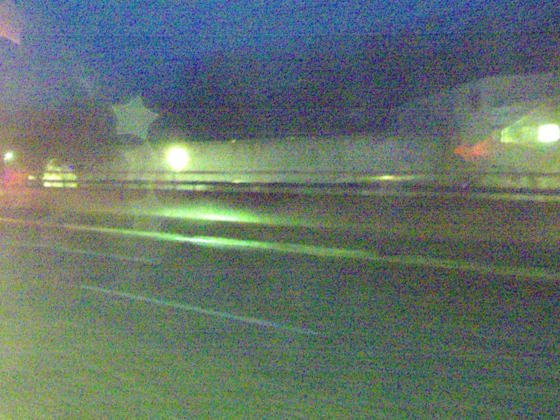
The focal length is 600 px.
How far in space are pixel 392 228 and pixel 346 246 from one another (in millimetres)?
693

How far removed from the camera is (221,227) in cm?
996

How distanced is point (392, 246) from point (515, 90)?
192ft

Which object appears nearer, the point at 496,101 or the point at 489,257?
the point at 489,257

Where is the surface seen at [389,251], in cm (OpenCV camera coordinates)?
(143, 53, 852)

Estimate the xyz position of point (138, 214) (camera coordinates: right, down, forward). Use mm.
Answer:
(-2646, 95, 10966)

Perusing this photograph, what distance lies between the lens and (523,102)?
52.9 meters

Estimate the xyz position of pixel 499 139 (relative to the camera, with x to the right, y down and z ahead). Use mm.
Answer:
(20287, -6623, 59717)

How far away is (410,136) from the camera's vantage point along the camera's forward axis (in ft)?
240

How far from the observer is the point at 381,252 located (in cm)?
854

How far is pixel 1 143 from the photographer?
212ft

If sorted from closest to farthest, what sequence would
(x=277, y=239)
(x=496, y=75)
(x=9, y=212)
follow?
(x=277, y=239) → (x=9, y=212) → (x=496, y=75)

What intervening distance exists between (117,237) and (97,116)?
139ft

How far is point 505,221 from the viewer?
781 cm

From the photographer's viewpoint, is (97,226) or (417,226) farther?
(97,226)

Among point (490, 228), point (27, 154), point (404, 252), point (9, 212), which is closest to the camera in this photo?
point (490, 228)

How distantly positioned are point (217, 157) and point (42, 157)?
2450 centimetres

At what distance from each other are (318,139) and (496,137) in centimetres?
2015

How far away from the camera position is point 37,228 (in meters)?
12.2

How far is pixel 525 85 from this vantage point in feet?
202

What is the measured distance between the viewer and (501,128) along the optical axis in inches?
2335

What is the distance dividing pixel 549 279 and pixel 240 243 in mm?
12437
